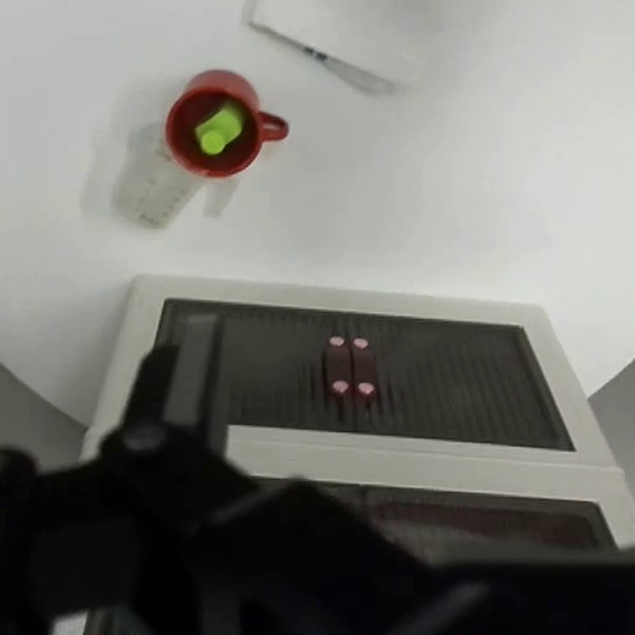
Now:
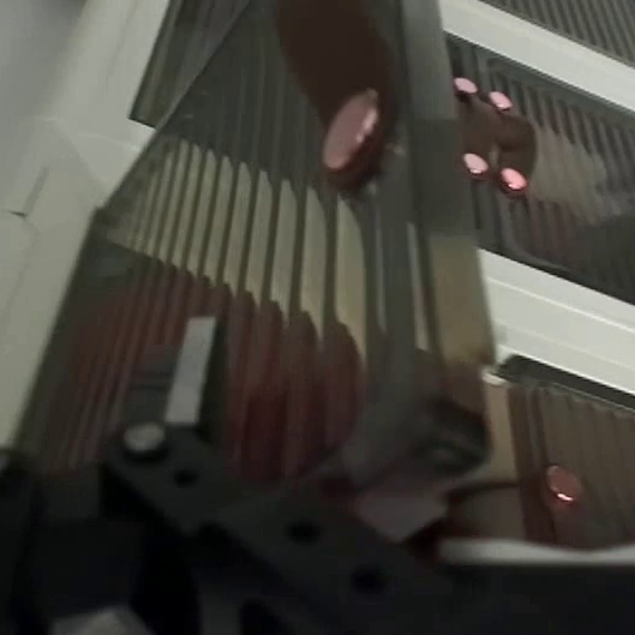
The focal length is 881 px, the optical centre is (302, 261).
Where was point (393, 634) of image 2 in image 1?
on the gripper
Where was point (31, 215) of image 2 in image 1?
out of view
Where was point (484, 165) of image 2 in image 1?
hidden
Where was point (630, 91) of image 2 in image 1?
[513, 472]
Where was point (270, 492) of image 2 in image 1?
on the gripper
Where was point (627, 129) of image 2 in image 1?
[513, 513]
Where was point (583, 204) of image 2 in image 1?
hidden
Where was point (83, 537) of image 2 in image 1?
on the gripper
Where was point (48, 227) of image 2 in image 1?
out of view
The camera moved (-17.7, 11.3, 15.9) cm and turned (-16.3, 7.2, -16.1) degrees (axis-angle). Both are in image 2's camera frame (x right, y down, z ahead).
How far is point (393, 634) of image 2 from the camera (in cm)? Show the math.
Match in image 1: it moves with the camera, so can't triangulate
Depth by eye ~ 7.8 cm
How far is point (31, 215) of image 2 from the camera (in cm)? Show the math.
Match in image 1: out of view, so can't triangulate
Depth by eye ~ 34.5 cm
